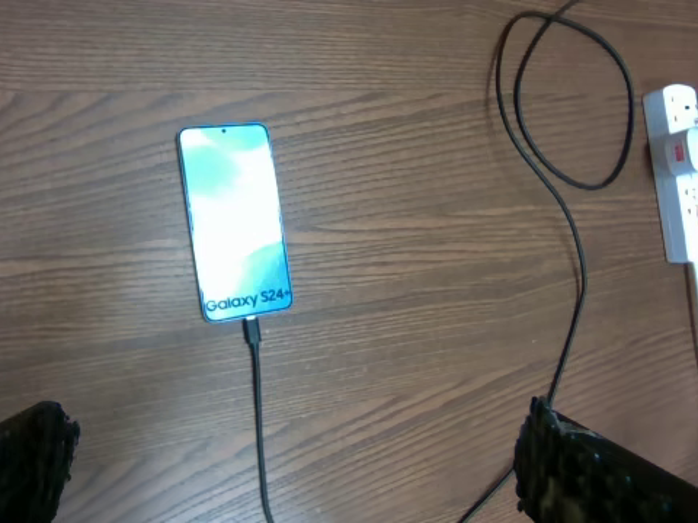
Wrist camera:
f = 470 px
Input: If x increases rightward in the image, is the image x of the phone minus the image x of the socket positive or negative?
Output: Negative.
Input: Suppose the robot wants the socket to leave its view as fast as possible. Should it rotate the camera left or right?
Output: Left.
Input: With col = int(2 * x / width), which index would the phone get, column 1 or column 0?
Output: Column 0.
